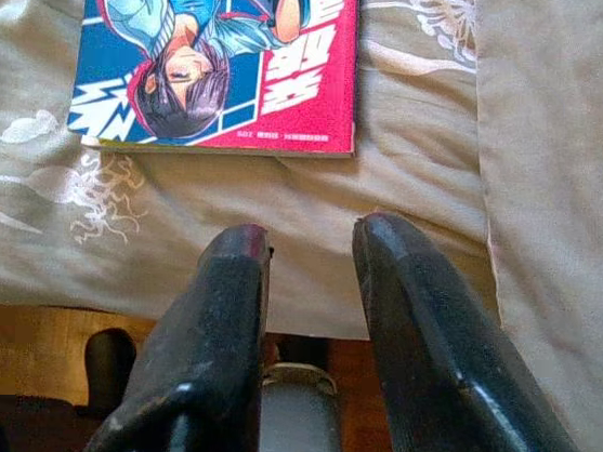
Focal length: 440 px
Need the closer of the spot at (x=69, y=244) and the spot at (x=579, y=265) to the camera.
spot at (x=579, y=265)
Which one is closer to the lens, the spot at (x=81, y=350) or the comic book at (x=224, y=53), in this image?
comic book at (x=224, y=53)
Taking the spot at (x=437, y=316) as the closer one, how much farther is the spot at (x=117, y=135) (cm)? Number only.
17.2
Between the spot at (x=81, y=350) and the comic book at (x=224, y=53), what's the distance (cm)? Number only.
67.5
Depth ordering question: the spot at (x=525, y=154) in front of the spot at (x=84, y=87) relative to the camera? Yes or no?
yes
What distance is there between the spot at (x=84, y=87) and the spot at (x=437, y=316) (cm)? Number only.
24.3
How far is it from the spot at (x=525, y=154) over to the spot at (x=69, y=244) (cm)? Number only.
25.0
what is distance between the spot at (x=117, y=135) and the spot at (x=579, y=265)
Answer in cm. Number only.
22.7
